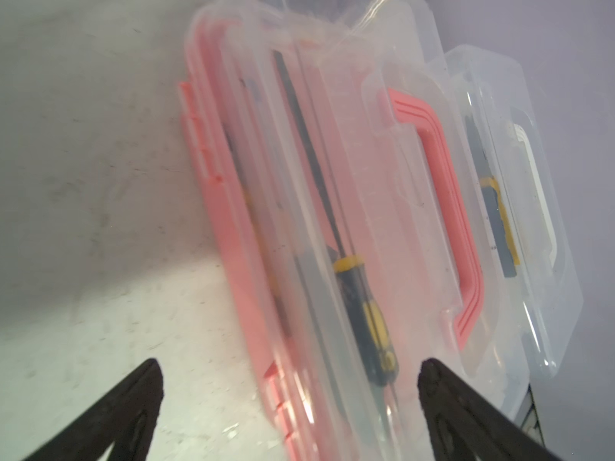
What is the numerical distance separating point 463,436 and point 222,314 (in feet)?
0.515

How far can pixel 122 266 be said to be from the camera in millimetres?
159

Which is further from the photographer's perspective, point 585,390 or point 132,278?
point 585,390

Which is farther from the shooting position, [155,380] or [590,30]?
[590,30]

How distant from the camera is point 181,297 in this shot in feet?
0.577

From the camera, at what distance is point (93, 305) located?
0.148 meters

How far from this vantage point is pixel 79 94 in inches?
6.18

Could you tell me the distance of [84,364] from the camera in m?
0.142

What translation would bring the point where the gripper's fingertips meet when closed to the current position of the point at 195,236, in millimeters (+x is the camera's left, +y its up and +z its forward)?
(79, 45, 91)

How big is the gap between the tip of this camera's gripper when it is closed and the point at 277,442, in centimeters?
15.1

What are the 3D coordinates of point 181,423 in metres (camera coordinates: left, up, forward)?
(0.083, -0.118, 0.166)

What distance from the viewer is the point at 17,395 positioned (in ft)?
0.413

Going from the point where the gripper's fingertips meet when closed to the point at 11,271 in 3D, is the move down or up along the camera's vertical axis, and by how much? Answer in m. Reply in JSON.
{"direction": "up", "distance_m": 0.029}

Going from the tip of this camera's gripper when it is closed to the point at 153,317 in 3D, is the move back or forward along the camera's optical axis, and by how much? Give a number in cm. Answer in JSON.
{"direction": "forward", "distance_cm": 6.9}

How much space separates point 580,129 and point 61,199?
0.652m

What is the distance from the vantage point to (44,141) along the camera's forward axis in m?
0.144

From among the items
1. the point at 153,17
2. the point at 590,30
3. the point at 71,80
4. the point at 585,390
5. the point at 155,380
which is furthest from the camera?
the point at 585,390

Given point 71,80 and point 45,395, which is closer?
point 45,395

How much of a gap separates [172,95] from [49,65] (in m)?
0.069

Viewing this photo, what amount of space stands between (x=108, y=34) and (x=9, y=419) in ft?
0.726

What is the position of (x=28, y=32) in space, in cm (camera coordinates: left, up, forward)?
(16.8, 11.2, 14.6)

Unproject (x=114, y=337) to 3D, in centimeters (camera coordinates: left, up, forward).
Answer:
(11.7, -6.1, 15.2)

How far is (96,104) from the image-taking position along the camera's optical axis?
162 millimetres

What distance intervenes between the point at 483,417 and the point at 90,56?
0.862ft

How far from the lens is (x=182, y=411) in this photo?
0.167 m

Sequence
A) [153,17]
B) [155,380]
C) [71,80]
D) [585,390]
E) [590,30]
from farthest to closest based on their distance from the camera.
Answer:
[585,390] > [590,30] > [153,17] > [71,80] > [155,380]

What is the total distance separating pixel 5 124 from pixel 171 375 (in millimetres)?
168
